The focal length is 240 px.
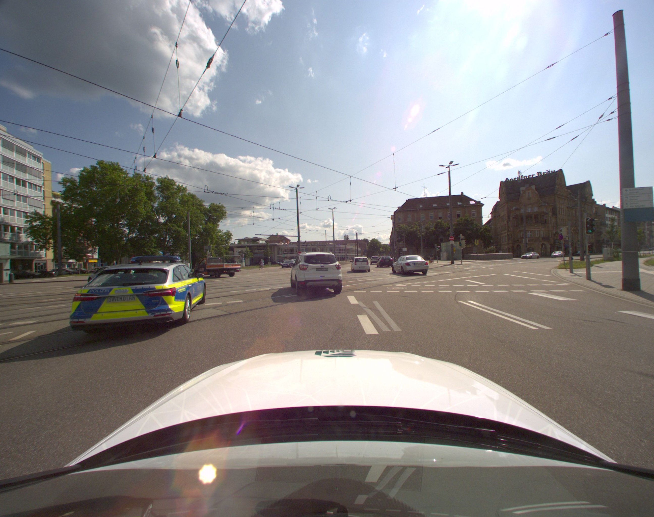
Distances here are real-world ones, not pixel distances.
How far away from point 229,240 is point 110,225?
23795 mm

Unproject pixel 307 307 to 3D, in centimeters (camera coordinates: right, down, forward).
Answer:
(-73, 148, 727)

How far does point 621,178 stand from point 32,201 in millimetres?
73467

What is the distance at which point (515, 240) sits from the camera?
7518 cm

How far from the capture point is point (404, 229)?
6694 centimetres

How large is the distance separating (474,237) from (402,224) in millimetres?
20246

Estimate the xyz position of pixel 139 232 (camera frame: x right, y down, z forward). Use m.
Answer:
(-35.05, -4.38, 44.56)

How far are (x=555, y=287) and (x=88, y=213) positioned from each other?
61.8 m

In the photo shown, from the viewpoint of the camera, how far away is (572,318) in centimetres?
567

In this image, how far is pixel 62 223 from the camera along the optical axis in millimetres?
40057

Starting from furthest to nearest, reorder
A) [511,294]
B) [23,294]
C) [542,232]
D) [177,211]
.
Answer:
1. [542,232]
2. [177,211]
3. [23,294]
4. [511,294]

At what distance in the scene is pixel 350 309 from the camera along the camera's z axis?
6823 millimetres

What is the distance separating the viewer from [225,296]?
33.2 feet

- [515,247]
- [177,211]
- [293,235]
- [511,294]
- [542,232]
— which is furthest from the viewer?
[515,247]

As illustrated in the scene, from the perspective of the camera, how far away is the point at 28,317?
23.7 feet

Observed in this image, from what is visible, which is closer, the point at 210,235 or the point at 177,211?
the point at 177,211

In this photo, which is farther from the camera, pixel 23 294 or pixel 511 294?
pixel 23 294

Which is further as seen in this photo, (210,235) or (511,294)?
(210,235)

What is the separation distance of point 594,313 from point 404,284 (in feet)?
22.1

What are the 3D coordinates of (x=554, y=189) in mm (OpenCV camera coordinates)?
(69389, -20726, 76202)

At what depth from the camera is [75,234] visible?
38.4 metres

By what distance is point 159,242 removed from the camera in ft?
174

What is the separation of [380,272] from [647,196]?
52.3 feet
